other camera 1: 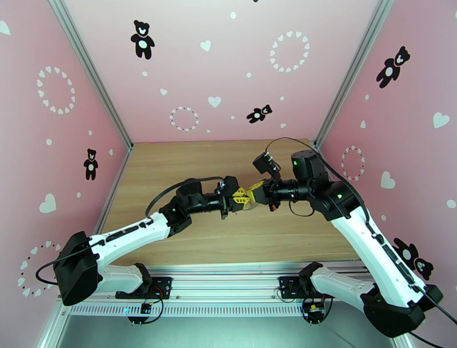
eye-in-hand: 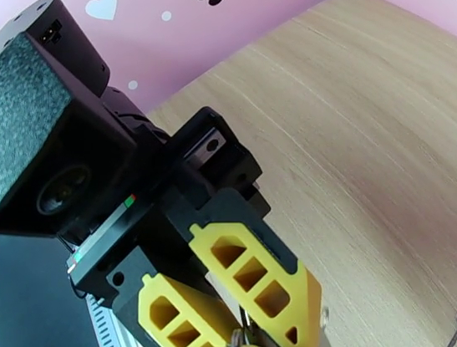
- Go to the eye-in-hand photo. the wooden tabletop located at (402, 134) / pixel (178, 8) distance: 53.6 centimetres.
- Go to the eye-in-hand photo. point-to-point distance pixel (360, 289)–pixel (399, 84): 36.0 centimetres.
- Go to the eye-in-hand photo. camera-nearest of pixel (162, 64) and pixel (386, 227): Pixel (386, 227).
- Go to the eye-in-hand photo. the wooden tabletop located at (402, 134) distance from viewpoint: 48.7 centimetres.
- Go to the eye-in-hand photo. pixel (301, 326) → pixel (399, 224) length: 36.9 centimetres.
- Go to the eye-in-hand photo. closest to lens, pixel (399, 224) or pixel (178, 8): Pixel (399, 224).
